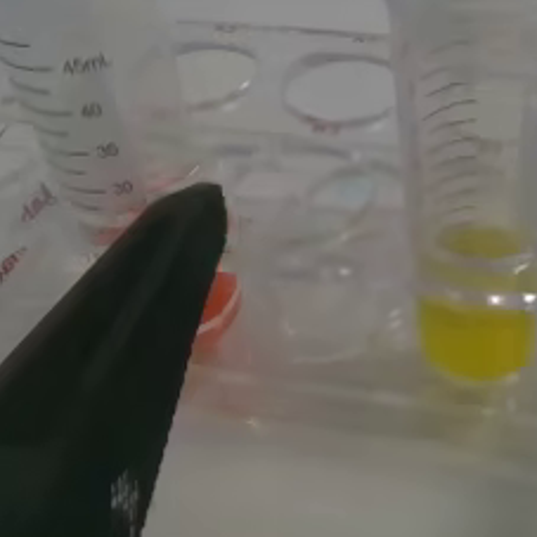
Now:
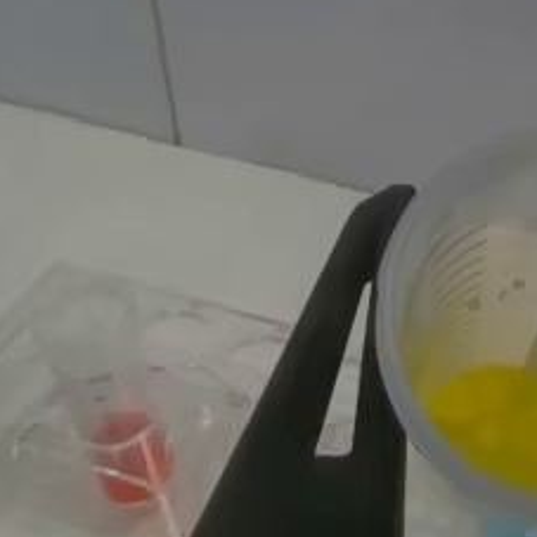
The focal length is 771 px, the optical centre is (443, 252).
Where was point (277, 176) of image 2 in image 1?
out of view
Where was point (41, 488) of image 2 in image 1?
hidden
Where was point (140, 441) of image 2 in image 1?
hidden
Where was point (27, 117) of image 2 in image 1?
out of view
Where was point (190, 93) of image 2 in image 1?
out of view
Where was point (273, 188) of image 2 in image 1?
out of view
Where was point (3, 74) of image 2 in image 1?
out of view
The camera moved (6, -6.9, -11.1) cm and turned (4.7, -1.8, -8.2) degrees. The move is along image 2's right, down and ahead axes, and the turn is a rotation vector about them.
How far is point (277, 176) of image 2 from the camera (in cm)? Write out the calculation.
Same point in image 1: out of view, so can't triangulate
Depth by eye ≈ 49.6 cm
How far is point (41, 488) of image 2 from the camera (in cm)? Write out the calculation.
Same point in image 1: hidden, so can't triangulate
Depth by eye ≈ 32.9 cm
